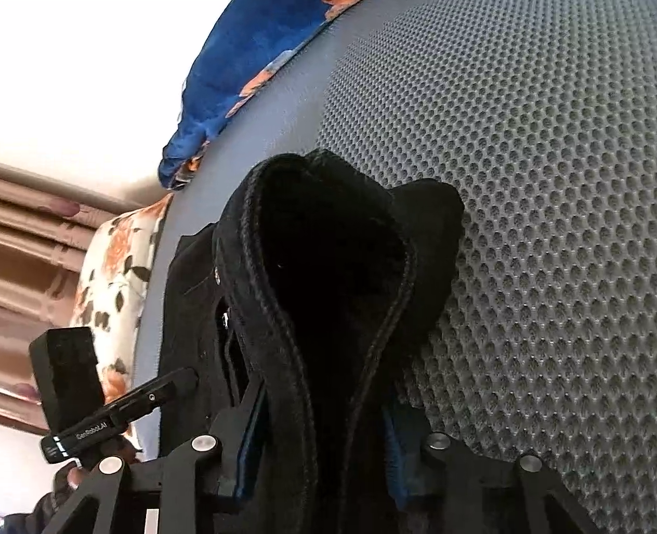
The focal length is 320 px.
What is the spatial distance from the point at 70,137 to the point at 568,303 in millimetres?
1099

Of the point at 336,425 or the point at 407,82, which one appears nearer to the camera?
the point at 336,425

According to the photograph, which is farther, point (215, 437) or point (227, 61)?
point (227, 61)

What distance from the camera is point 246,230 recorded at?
80 millimetres

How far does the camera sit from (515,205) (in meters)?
0.097

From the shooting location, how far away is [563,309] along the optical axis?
0.249 feet

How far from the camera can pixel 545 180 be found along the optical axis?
0.090 m

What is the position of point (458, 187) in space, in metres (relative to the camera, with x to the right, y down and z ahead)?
(0.053, -0.033, 0.120)

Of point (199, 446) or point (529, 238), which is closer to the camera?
point (199, 446)

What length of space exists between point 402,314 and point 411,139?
0.324 ft

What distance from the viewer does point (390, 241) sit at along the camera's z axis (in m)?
0.099

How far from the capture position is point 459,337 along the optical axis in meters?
0.100

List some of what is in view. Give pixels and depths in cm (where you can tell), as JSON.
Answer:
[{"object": "floral pillow", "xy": [118, 279], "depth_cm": 70.4}, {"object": "pants", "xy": [341, 279]}]

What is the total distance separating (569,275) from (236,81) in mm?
439

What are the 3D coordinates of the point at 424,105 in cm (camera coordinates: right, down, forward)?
(5.0, -8.5, 14.6)

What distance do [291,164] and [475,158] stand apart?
7.8 cm

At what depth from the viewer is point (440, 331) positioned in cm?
10.6

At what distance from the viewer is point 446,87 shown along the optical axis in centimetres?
13.8
